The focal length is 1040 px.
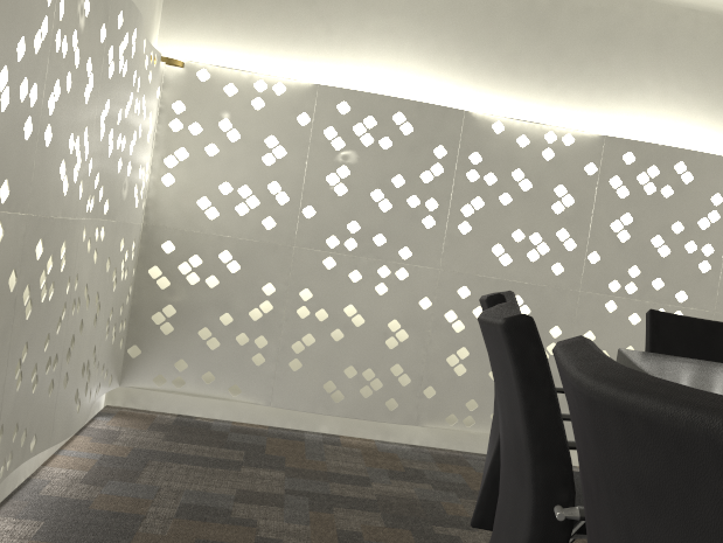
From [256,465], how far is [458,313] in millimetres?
1113

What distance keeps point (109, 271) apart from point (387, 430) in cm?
143

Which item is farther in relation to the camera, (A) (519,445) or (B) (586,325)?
(B) (586,325)

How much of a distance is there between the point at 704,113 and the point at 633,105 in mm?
320

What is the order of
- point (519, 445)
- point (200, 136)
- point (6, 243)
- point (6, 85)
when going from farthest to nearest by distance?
point (200, 136) → point (6, 243) → point (6, 85) → point (519, 445)

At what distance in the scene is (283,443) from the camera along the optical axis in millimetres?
4024

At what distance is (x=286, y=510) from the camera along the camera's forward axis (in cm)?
304

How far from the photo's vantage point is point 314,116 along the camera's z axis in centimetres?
416

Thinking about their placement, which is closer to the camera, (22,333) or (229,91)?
(22,333)

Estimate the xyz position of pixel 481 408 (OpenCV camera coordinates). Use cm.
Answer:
(50, 57, 427)

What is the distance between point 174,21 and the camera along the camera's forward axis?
425cm

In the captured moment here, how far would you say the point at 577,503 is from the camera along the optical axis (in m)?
1.94

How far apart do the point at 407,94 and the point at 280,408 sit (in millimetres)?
1392

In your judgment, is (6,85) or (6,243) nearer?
(6,85)

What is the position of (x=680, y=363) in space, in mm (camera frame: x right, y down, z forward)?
(701, 202, 2232)

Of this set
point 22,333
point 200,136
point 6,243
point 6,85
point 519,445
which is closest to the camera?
point 519,445

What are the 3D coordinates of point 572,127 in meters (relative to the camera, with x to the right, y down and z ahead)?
(0.90, -0.61, 4.38)

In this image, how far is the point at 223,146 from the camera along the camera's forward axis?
4.14 meters

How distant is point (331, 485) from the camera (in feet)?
11.3

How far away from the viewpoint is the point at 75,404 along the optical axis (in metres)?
3.17

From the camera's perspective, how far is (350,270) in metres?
4.21

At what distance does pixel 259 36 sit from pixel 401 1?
0.60 m

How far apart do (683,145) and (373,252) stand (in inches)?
56.4
